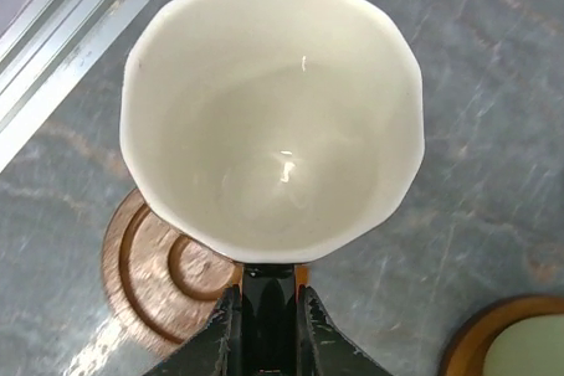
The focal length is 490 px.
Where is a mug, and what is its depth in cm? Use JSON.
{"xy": [272, 113], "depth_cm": 14.0}
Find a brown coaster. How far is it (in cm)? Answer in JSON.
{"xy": [154, 278], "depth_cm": 26.1}
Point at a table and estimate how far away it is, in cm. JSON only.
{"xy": [496, 65], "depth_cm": 26.7}
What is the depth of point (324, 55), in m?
0.126
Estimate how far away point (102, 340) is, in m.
0.269
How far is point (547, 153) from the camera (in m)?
0.270
